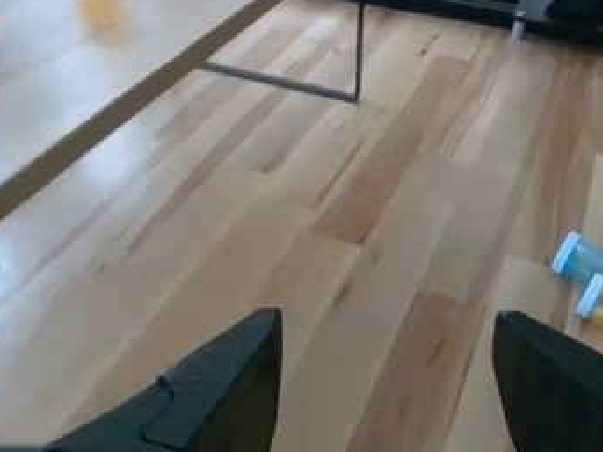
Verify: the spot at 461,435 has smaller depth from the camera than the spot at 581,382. No
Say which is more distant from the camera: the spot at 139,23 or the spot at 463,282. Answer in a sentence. The spot at 463,282 is the more distant one.
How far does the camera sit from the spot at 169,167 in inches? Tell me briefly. Depth: 17 inches.
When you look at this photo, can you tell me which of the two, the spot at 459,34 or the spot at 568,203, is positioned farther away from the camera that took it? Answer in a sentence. The spot at 459,34, it's more distant.
